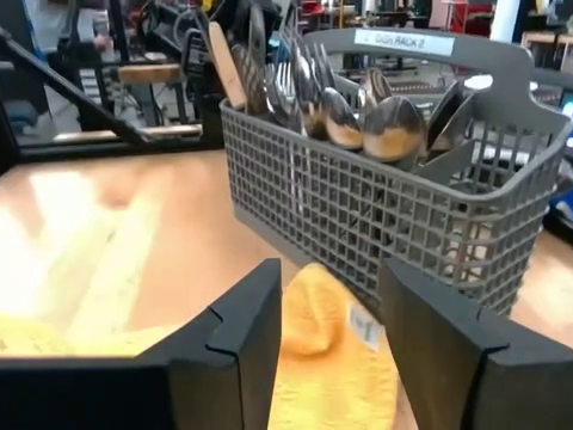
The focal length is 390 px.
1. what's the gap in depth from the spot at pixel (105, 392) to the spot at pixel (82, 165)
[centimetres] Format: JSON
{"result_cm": 63.4}
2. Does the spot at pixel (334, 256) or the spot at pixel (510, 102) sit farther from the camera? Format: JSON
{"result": "spot at pixel (334, 256)"}
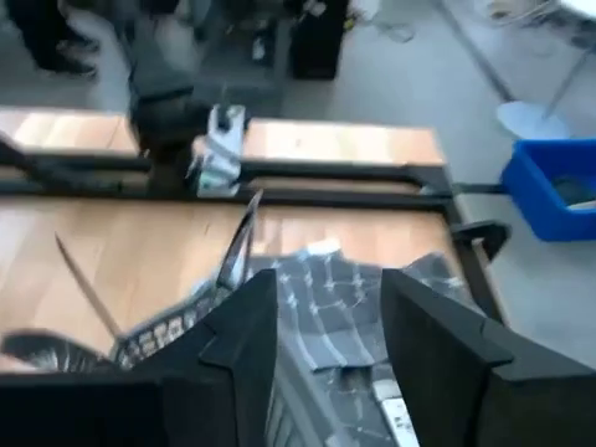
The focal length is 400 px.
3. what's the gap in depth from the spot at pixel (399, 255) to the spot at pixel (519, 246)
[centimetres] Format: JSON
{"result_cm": 115.4}
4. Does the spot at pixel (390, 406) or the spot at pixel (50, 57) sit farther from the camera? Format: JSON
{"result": "spot at pixel (50, 57)"}
